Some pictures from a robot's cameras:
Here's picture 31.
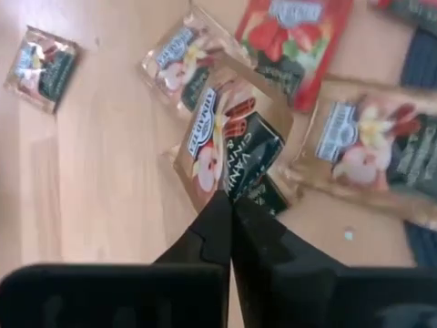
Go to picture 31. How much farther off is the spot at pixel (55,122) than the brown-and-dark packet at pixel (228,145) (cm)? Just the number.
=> 13.5
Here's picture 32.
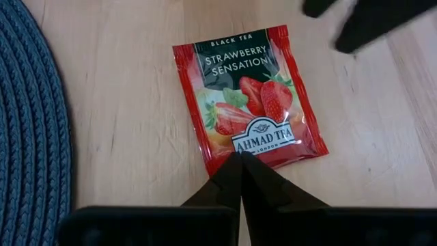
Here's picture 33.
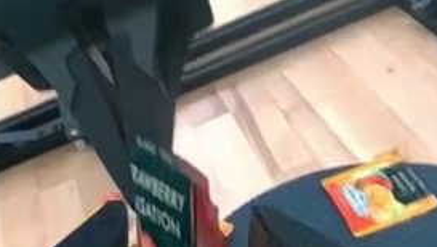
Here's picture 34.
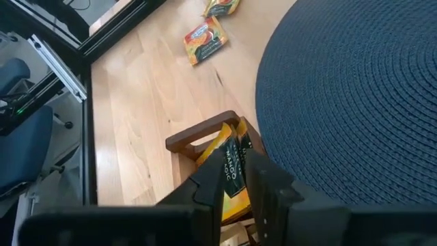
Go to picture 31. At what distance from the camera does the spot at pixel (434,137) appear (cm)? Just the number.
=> 15.4
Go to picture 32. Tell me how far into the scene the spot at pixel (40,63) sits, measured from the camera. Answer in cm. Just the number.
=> 9.0
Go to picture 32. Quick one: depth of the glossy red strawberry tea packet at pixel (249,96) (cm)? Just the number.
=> 9.9
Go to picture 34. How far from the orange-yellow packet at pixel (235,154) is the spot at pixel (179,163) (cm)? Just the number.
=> 6.0
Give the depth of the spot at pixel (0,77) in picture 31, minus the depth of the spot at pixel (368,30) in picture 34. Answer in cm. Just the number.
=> 6.0
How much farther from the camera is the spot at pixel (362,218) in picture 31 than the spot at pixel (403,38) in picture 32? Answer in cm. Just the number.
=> 4.2
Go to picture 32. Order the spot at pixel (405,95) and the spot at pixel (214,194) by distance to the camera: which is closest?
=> spot at pixel (214,194)
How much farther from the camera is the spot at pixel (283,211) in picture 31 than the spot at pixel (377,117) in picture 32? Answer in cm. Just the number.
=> 7.0
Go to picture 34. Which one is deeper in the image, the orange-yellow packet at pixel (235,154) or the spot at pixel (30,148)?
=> spot at pixel (30,148)
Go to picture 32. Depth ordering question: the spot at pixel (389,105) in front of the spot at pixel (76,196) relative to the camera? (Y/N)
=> N.
